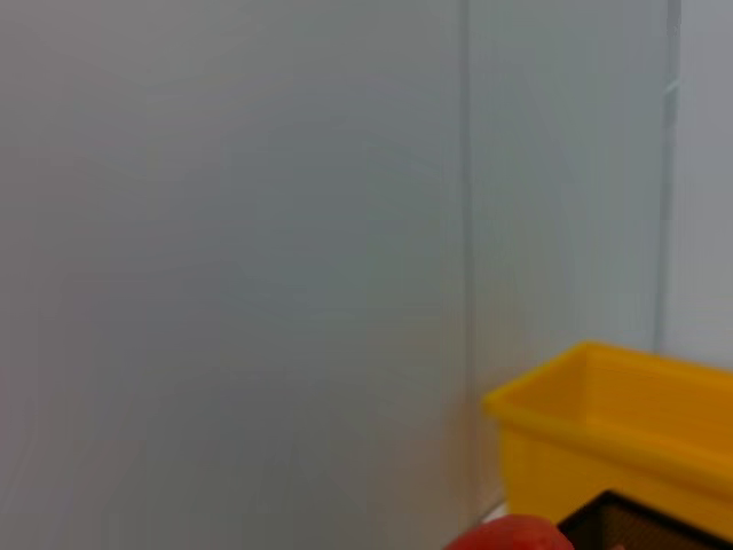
The point at (146, 375) appears at a camera distance of 29 centimeters.
The distance from the camera to the trash can at pixel (619, 448) is 39 centimeters.
The camera sees the point at (403, 520) at a depth of 43 centimeters.
A string stretched from the point at (439, 187) to the trash can at pixel (619, 448) would measure 18 centimeters.
The depth gap between the point at (409, 211) and the farther point at (718, 201) is 35 centimeters.
distance from the point at (146, 375) to the point at (313, 276) is roughly 10 centimeters
